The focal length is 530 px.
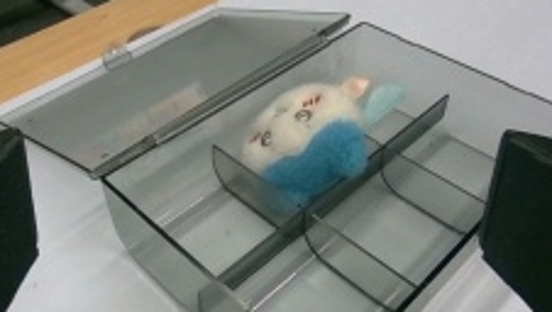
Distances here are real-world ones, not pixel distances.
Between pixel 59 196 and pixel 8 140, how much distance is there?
19.6cm

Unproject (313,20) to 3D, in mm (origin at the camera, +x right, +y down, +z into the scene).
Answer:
(23, -84, 339)

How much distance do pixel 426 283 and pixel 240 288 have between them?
78 mm

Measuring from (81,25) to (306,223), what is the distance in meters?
0.309

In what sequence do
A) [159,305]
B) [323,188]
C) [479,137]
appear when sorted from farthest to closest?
[479,137], [323,188], [159,305]

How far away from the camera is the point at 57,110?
31.6 cm

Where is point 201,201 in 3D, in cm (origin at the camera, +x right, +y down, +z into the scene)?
(-3.8, 2.3, 26.4)

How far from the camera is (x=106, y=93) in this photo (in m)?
0.330

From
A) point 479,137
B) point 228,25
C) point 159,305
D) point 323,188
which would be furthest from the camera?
point 228,25

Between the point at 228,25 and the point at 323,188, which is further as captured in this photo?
the point at 228,25

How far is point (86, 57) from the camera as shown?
1.325 ft

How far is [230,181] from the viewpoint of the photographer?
0.863 feet

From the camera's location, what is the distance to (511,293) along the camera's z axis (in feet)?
0.779

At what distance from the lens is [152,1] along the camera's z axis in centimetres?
47.8

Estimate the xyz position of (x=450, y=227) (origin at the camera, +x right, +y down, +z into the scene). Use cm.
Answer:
(8.2, 3.5, 26.0)

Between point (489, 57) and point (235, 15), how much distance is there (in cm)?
17.8

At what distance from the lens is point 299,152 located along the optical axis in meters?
0.246

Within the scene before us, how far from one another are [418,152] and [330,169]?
7.0 cm

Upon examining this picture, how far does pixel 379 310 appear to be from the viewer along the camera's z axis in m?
0.225

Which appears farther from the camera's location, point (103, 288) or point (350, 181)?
point (350, 181)

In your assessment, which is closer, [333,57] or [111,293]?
[111,293]

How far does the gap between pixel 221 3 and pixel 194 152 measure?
215mm

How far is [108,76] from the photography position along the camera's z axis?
34.6cm
